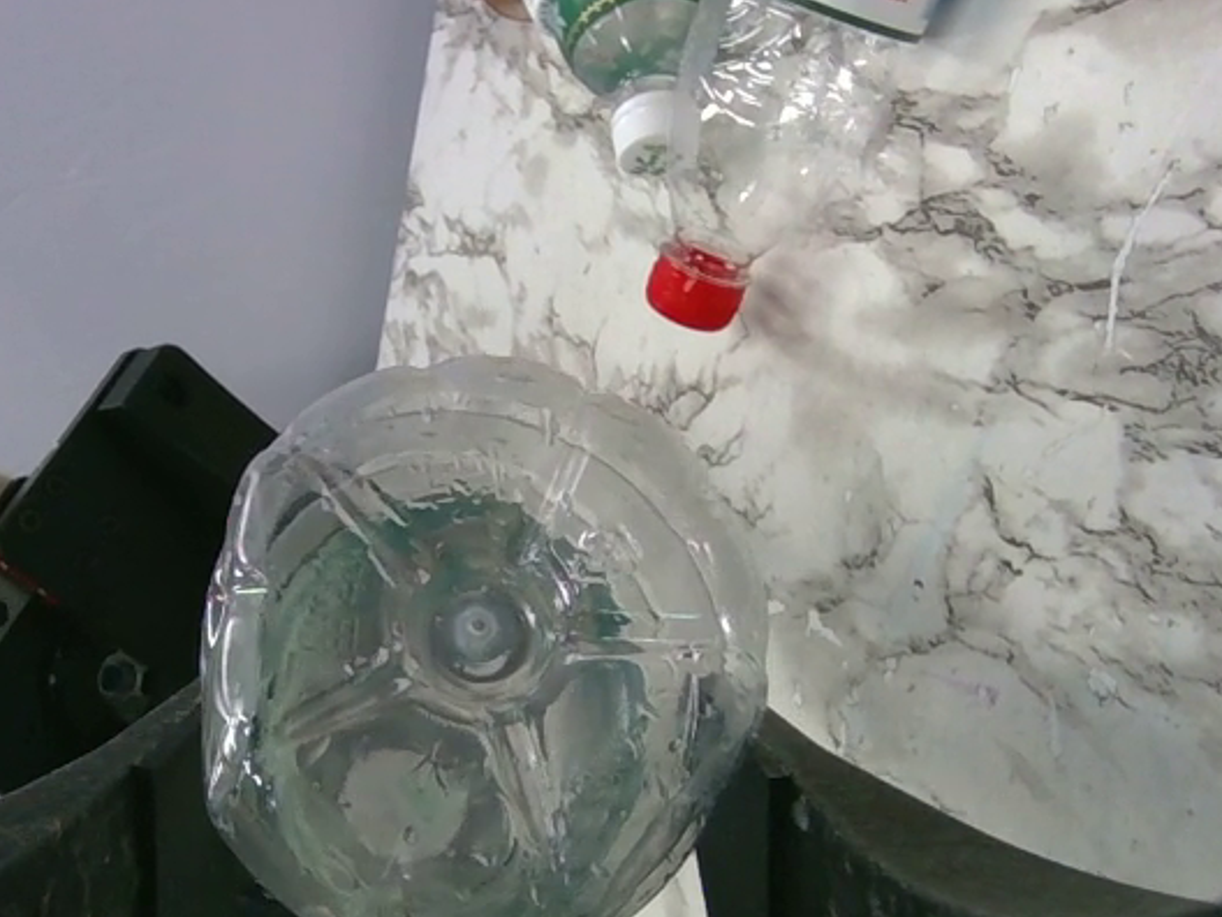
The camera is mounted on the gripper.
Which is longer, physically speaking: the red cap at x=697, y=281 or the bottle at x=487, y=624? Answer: bottle
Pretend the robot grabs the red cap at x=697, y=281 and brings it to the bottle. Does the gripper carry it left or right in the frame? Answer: left
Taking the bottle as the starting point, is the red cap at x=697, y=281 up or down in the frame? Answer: up
